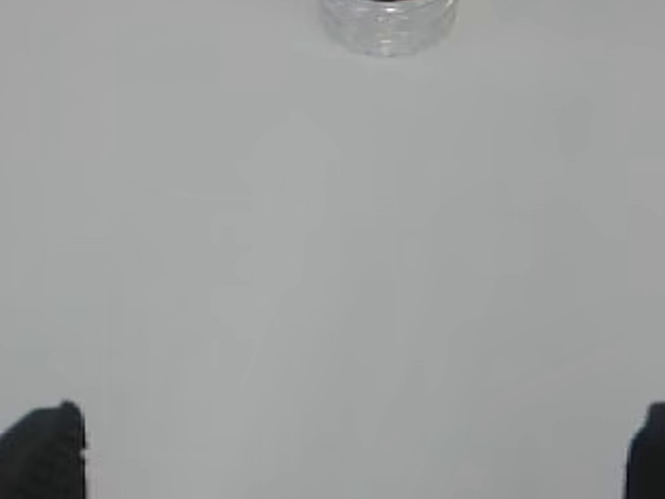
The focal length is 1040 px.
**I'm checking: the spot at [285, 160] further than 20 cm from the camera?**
yes

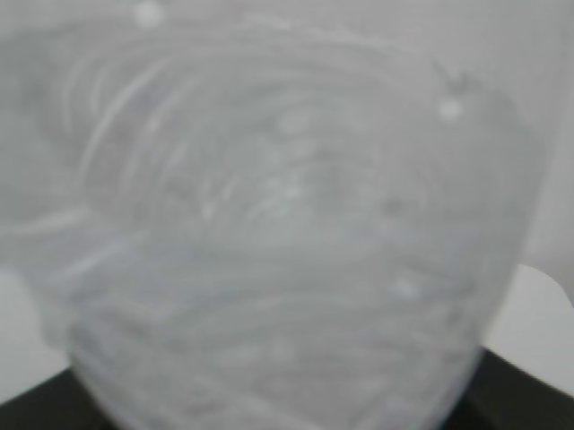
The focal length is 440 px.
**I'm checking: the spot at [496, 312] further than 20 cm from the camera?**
yes

